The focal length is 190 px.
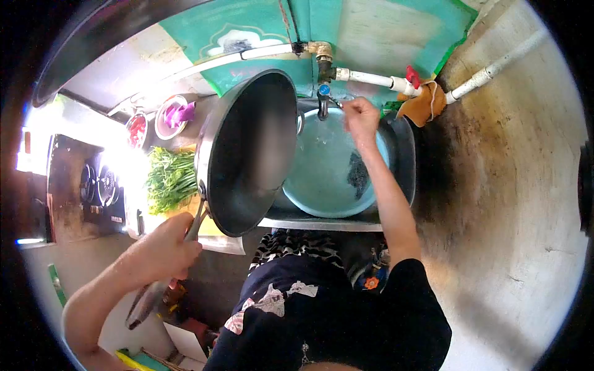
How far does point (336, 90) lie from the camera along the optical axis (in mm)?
493

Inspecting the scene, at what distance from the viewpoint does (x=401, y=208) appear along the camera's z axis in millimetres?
336

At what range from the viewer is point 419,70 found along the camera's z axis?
1.083 ft

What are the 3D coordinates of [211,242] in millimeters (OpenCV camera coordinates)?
(-292, 170, 527)

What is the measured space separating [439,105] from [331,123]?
1.125 feet

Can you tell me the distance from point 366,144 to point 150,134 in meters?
0.72

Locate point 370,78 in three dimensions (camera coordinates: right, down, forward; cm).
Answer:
(12.9, -21.6, 31.0)

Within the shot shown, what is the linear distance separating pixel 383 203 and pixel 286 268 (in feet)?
0.90

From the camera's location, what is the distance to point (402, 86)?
0.31 m

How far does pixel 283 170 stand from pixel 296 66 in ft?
0.96

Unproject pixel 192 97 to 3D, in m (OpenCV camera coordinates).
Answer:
(-0.398, -0.324, 0.531)

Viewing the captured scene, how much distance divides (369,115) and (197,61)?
1.406 feet

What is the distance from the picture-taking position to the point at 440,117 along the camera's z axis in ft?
1.28

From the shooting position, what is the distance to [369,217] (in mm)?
599

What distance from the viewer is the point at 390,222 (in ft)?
1.14

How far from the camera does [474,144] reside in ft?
0.93

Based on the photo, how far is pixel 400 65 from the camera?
32.4 cm
